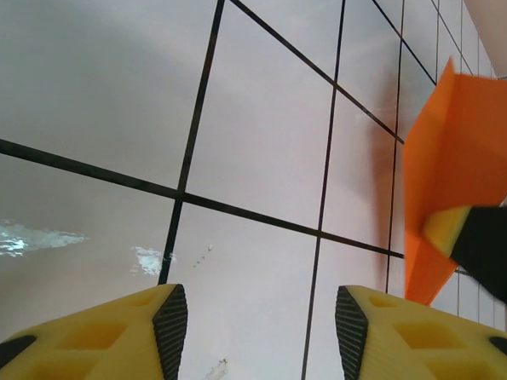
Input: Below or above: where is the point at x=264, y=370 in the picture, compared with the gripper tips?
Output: below
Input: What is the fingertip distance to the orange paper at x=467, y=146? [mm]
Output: 228 mm
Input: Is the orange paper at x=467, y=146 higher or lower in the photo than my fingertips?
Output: higher
